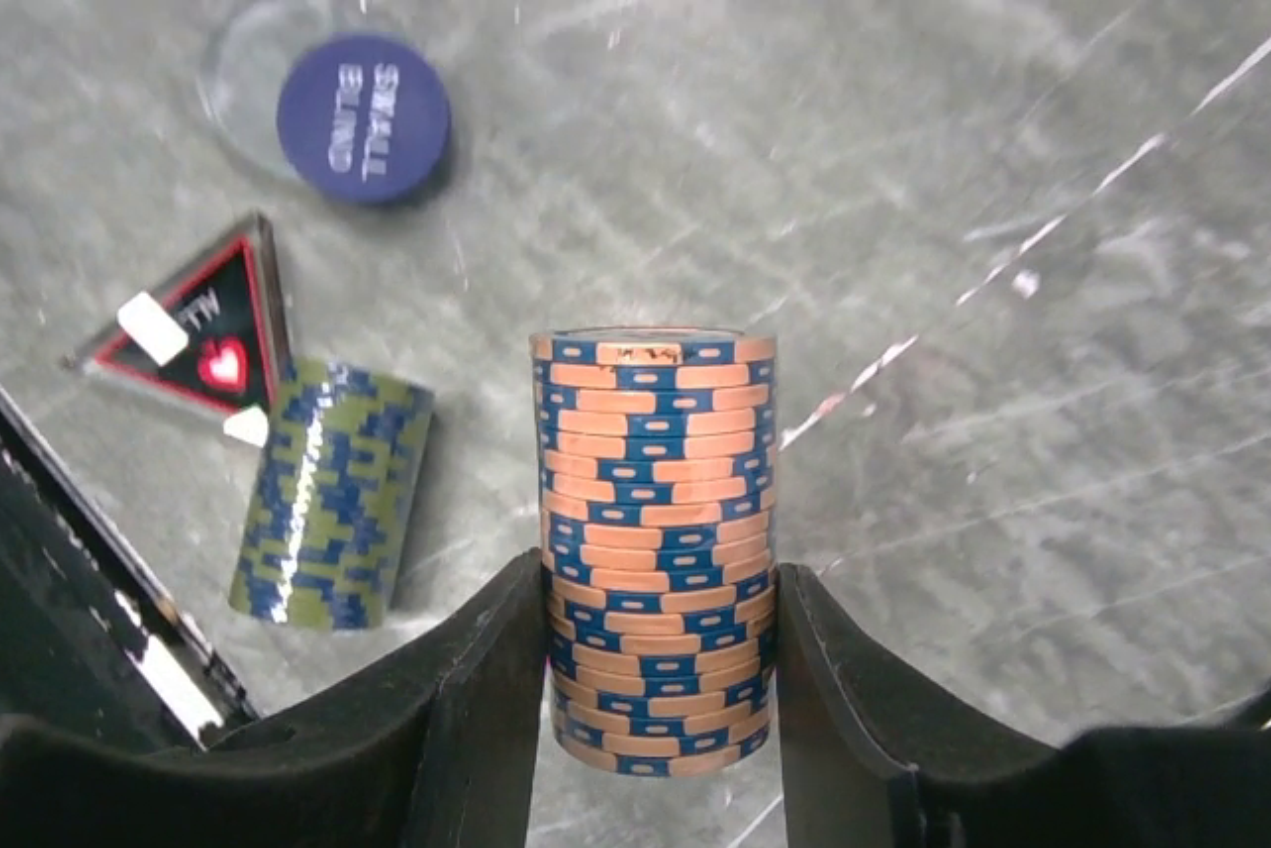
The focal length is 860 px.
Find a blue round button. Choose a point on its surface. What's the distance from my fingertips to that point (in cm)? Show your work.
Where the fingertips would meet: at (663, 579), depth ≈ 14.9 cm
Blue round button: at (363, 98), depth ≈ 23.8 cm
Forward = object depth − fingertip depth = 23.8 − 14.9 = 8.9 cm
Right of the fingertips ≈ -8.7 cm
Down from the fingertips ≈ -12.3 cm
Straight-line distance = √(forward² + right² + down²) = √(8.9² + (-8.7)² + (-12.3)²) = 17.5 cm
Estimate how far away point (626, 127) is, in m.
0.254
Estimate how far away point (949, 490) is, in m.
0.255
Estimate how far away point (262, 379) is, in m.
0.244
